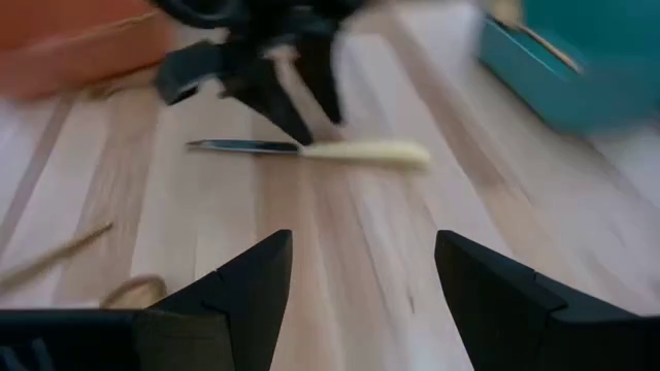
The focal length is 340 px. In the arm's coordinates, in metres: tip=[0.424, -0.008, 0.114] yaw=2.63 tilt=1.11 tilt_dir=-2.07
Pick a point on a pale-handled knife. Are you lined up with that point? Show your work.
Pale-handled knife: at (397, 153)
Where the gripper would land if lowered straight down: (357, 352)
Error right in the picture ≈ 0.041 m
Error up in the picture ≈ 0.164 m
Picture right, in the arm's axes = (cos(yaw), sin(yaw)) = (cos(2.63), sin(2.63)) = (-0.872, 0.490)
Picture up, in the arm's axes = (-sin(yaw), cos(yaw)) = (-0.490, -0.872)
Move = error right · picture right + error up · picture up = 0.041 · (-0.872, 0.490) + 0.164 · (-0.490, -0.872) = (-0.116, -0.123) m
Goal = tip + move = (0.424, -0.008) + (-0.116, -0.123) = (0.308, -0.131) m
Length of the move = √((-0.116)² + (-0.123)²) = 0.169 m
Lined up (within 0.02 m)? 0.169 ≥ 0.02, so no
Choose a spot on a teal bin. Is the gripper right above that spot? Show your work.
Teal bin: at (603, 31)
Where the gripper would land if lowered straight down: (357, 352)
Error right in the picture ≈ 0.284 m
Error up in the picture ≈ 0.317 m
Picture right, in the arm's axes = (cos(yaw), sin(yaw)) = (cos(2.63), sin(2.63)) = (-0.872, 0.490)
Picture up, in the arm's axes = (-sin(yaw), cos(yaw)) = (-0.490, -0.872)
Move = error right · picture right + error up · picture up = 0.284 · (-0.872, 0.490) + 0.317 · (-0.490, -0.872) = (-0.403, -0.137) m
Goal = tip + move = (0.424, -0.008) + (-0.403, -0.137) = (0.021, -0.145) m
Length of the move = √((-0.403)² + (-0.137)²) = 0.426 m
Lined up (within 0.02 m)? 0.426 ≥ 0.02, so no
